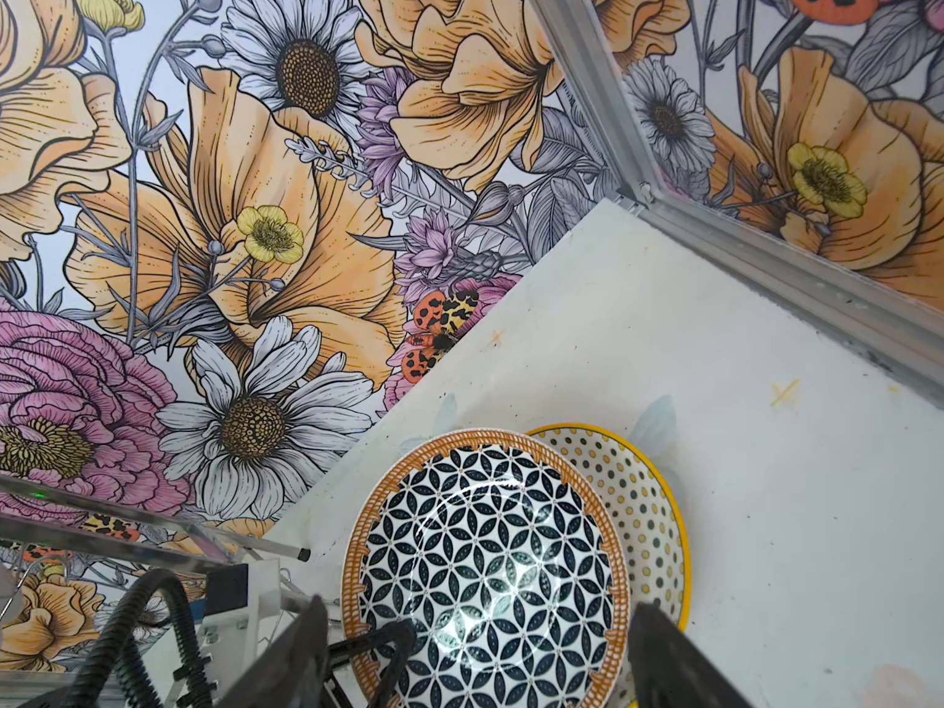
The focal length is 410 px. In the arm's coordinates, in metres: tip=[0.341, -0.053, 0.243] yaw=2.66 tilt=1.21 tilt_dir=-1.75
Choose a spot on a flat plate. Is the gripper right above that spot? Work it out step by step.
Flat plate: pixel (647, 511)
Going straight down, the gripper lands at: (721, 680)
Gap right in the image ≈ -0.015 m
Gap up in the image ≈ 0.095 m
Image right, in the arm's axes = (cos(yaw), sin(yaw)) = (cos(2.66), sin(2.66)) = (-0.886, 0.463)
Image up, in the arm's axes = (-sin(yaw), cos(yaw)) = (-0.463, -0.886)
Move = gap right × image right + gap up × image up = -0.015 × (-0.886, 0.463) + 0.095 × (-0.463, -0.886) = (-0.031, -0.091) m
New position = tip + move = (0.341, -0.053) + (-0.031, -0.091) = (0.310, -0.144) m
Length of the move = √((-0.031)² + (-0.091)²) = 0.096 m
Lined up (within 0.02 m)? 0.096 ≥ 0.02, so no
